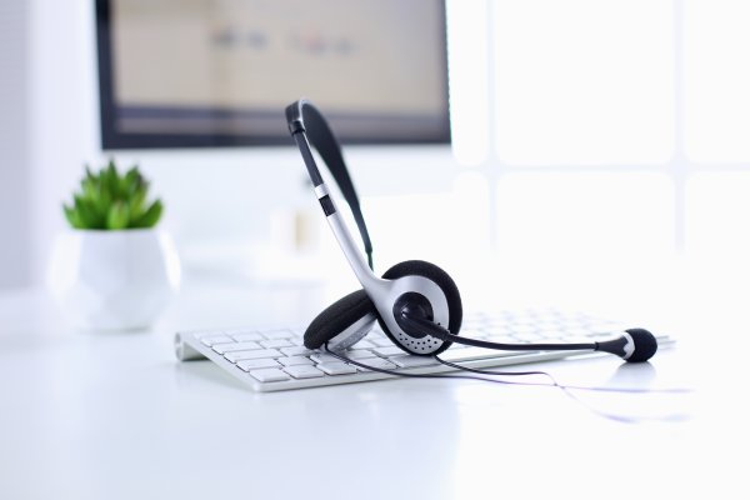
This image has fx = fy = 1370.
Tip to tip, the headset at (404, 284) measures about 218 millimetres.
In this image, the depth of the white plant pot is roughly 846 millimetres.
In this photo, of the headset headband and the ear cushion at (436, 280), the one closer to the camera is the ear cushion.
